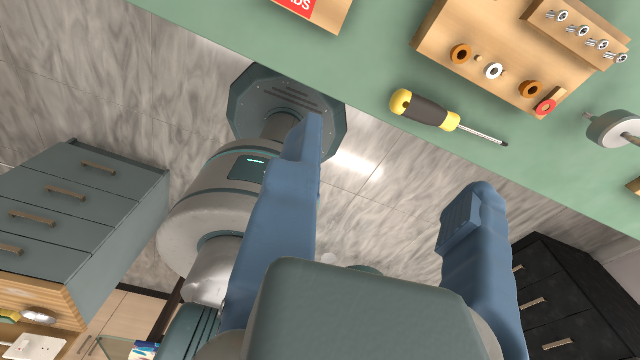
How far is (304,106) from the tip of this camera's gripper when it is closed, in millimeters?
849

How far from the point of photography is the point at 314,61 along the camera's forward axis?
0.312 m

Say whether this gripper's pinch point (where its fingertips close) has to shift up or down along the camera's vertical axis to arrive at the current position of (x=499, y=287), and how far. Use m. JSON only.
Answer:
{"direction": "down", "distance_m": 0.063}

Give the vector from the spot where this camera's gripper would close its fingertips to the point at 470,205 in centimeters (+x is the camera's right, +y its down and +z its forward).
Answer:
(7.9, 3.8, -2.6)

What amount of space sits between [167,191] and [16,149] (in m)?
0.872

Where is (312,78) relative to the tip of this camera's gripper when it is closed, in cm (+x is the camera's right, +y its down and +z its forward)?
(-0.8, -11.3, 17.7)

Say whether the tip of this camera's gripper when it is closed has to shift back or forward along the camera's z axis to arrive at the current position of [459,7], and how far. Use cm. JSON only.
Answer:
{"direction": "forward", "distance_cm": 9.2}

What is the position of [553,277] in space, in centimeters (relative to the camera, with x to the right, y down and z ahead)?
(137.6, 57.5, 140.8)

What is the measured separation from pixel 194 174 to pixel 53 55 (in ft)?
2.576

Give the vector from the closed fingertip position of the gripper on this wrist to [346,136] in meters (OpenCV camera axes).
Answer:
(0.141, -0.202, 1.102)

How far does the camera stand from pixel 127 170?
1315mm

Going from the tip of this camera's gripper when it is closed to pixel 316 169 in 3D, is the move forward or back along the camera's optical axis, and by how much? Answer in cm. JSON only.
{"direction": "back", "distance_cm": 5.4}

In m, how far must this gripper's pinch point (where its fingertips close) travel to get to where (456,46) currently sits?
0.213

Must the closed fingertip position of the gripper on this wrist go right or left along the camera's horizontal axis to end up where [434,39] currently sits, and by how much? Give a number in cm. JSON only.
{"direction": "right", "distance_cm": 12.6}

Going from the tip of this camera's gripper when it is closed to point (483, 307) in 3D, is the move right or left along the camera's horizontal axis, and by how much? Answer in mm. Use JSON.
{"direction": "right", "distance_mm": 55}

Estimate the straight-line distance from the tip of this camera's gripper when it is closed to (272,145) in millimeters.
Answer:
477

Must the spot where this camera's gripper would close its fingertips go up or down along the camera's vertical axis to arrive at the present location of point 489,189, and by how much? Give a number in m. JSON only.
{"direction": "down", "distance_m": 0.031}

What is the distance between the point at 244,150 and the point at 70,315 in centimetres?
115.8

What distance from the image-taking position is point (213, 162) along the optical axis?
1.858 ft

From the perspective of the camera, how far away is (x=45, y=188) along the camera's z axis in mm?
1061
